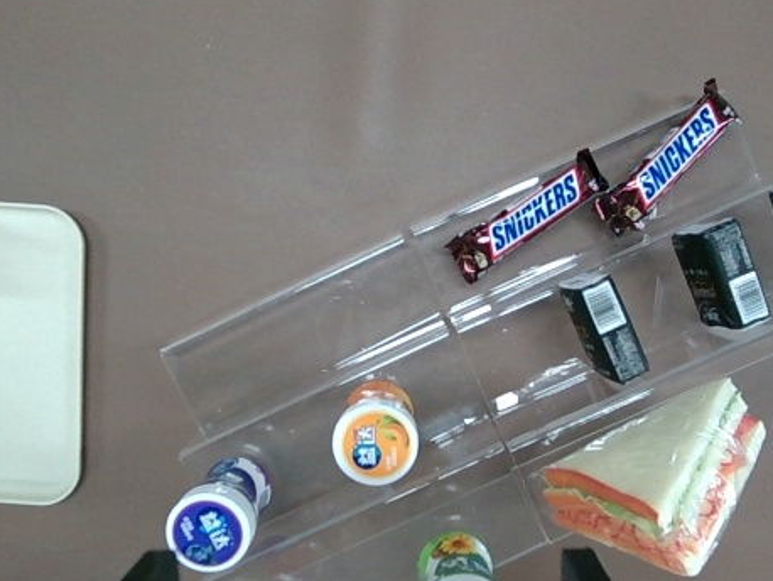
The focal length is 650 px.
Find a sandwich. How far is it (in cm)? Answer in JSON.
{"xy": [652, 490], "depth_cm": 35.0}
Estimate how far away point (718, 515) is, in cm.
36.1
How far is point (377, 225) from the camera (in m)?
0.571
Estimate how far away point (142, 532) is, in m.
0.595
